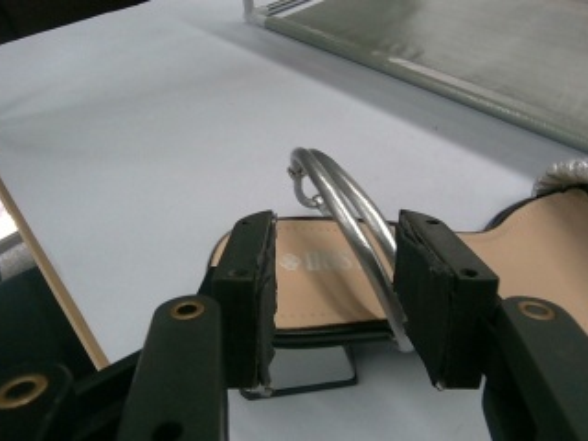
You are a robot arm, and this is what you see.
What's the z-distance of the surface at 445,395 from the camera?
16.0 centimeters from the camera.
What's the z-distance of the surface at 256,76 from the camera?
35.1 centimeters from the camera.
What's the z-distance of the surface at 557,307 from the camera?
7.0 centimeters from the camera.
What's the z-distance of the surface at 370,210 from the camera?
10.4 centimeters from the camera.
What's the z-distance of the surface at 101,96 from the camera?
34.7 centimeters from the camera.
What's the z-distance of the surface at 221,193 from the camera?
25.2 centimeters from the camera.
